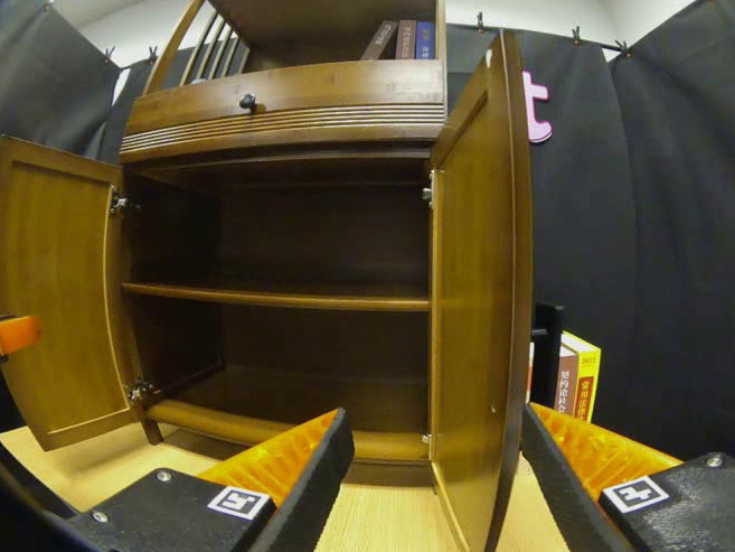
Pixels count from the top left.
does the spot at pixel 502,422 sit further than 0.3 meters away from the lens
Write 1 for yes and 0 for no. 0
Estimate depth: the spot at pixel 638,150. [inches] Maybe 34.0 inches.
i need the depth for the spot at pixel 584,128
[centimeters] Estimated at 91.4 centimeters.
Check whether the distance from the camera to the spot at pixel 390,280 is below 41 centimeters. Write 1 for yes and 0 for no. 0
